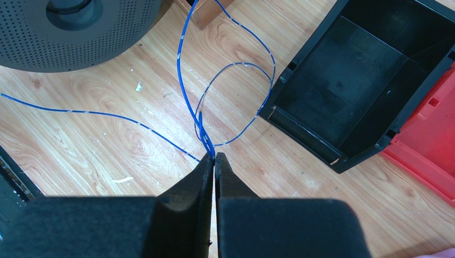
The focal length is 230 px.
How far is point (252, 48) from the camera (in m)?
0.315
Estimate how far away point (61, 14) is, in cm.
24.3
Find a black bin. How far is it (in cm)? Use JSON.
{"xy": [372, 61], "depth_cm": 29.0}
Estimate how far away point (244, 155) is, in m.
0.313
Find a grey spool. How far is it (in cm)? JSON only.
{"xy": [64, 35], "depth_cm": 25.5}
